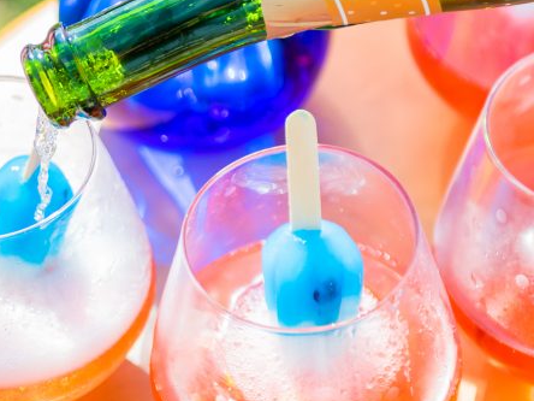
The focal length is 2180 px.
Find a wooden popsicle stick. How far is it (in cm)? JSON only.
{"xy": [302, 170], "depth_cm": 68.9}
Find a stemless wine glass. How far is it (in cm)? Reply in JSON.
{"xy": [309, 371], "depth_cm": 67.9}
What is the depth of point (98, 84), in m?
0.720
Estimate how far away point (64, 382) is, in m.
0.734
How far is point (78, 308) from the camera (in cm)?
73.0
